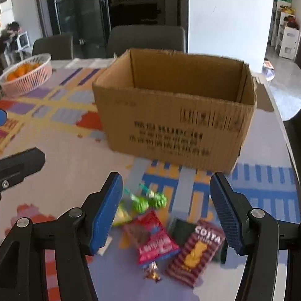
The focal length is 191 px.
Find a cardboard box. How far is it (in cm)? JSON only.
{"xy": [179, 125], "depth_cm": 26.1}
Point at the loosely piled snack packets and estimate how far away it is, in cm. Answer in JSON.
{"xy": [158, 239], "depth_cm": 21.2}
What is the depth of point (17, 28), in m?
1.480
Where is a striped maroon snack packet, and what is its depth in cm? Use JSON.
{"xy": [196, 251], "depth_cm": 20.2}
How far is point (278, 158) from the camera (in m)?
0.331
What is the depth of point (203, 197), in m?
0.283
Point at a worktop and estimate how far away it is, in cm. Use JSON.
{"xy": [71, 174], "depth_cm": 31.6}
